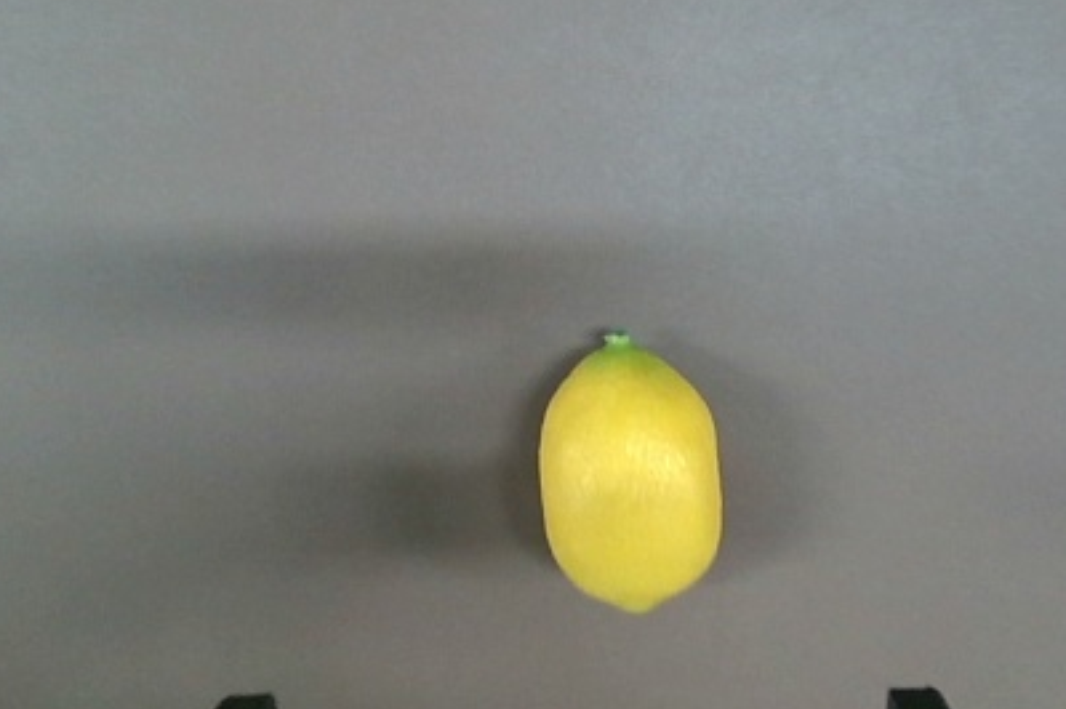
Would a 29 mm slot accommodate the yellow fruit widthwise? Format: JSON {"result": false}
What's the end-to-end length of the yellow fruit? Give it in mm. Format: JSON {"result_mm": 92}
